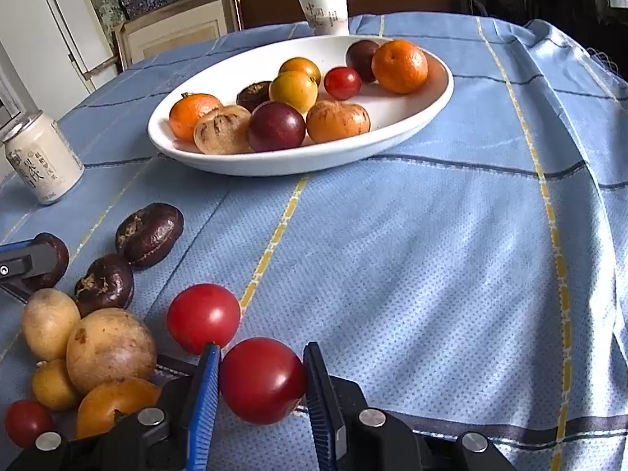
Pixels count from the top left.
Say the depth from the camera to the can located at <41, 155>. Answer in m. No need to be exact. 0.28
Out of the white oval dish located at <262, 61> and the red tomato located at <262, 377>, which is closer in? red tomato
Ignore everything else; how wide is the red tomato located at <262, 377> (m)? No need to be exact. 0.03
